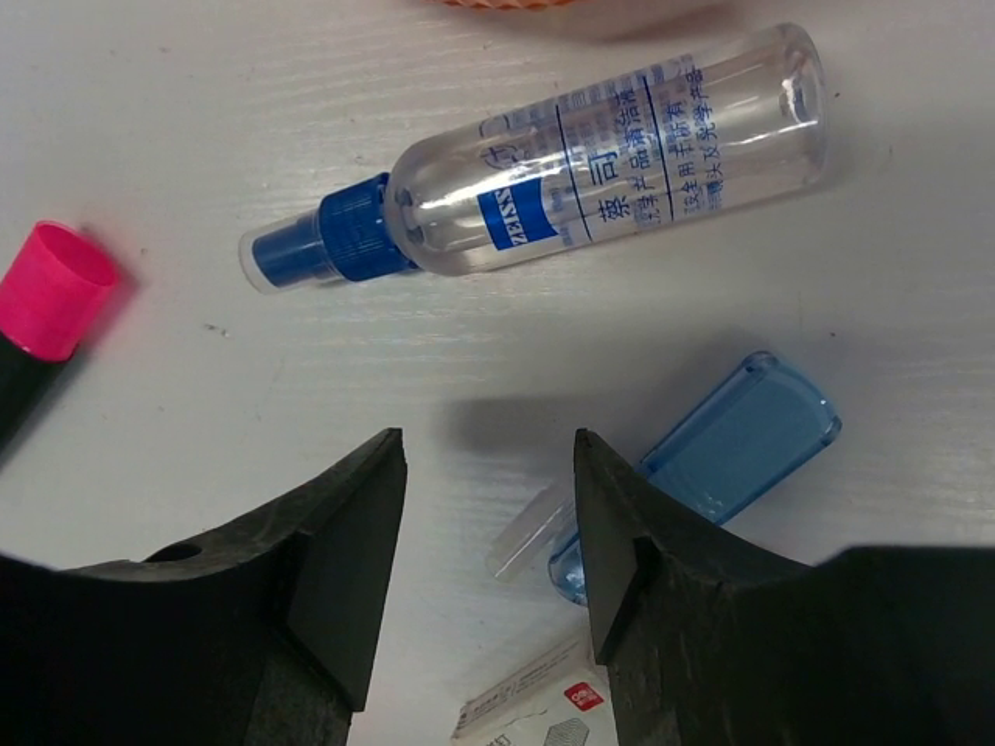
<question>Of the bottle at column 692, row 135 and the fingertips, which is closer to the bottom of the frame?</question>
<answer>the fingertips</answer>
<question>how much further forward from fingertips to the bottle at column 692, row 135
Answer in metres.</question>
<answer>0.028 m</answer>
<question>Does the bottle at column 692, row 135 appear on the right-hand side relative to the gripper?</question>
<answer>yep</answer>
